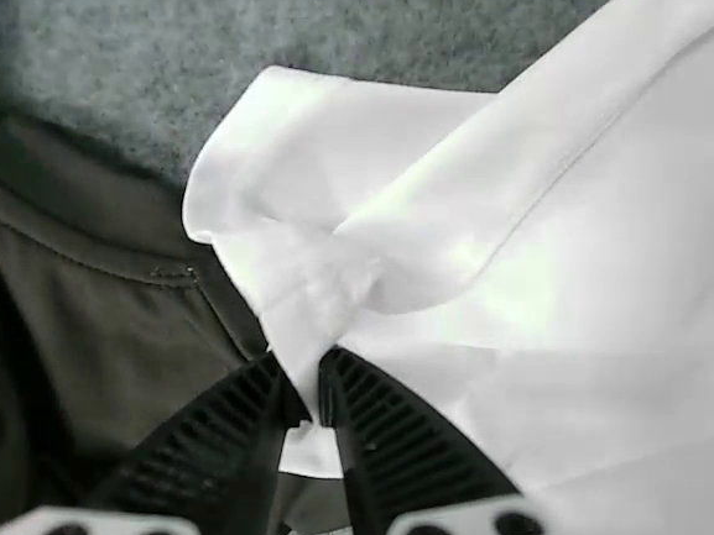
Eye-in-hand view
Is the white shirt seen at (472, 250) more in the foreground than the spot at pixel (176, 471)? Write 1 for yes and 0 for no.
0

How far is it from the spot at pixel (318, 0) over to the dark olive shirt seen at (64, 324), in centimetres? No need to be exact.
10 centimetres

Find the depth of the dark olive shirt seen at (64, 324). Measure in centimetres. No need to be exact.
14 centimetres

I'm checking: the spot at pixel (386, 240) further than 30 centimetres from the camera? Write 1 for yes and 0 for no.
0

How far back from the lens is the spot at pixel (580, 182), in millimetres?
137 millimetres

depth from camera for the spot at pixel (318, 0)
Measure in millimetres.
133 millimetres

